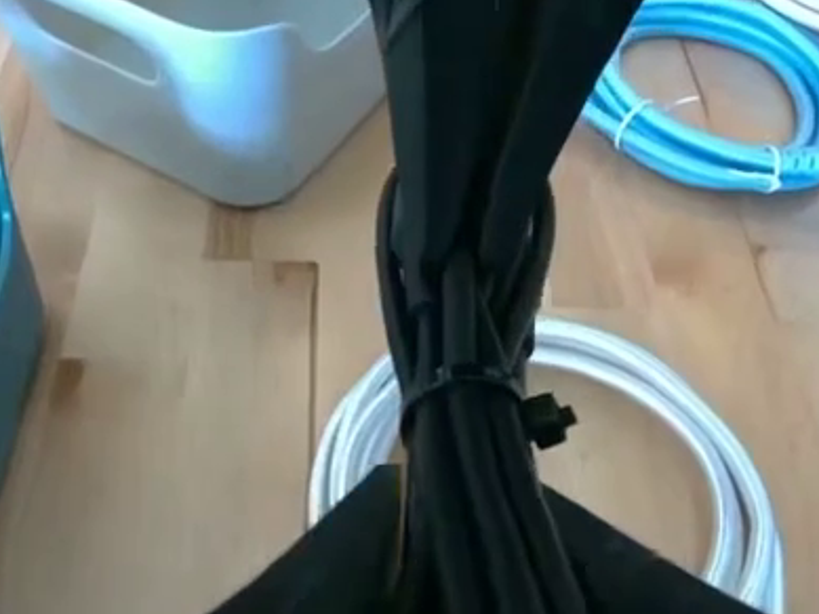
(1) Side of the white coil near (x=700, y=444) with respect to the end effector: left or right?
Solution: right
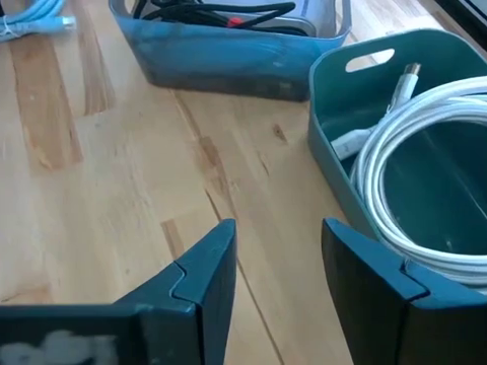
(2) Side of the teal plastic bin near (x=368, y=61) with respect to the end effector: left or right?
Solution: right
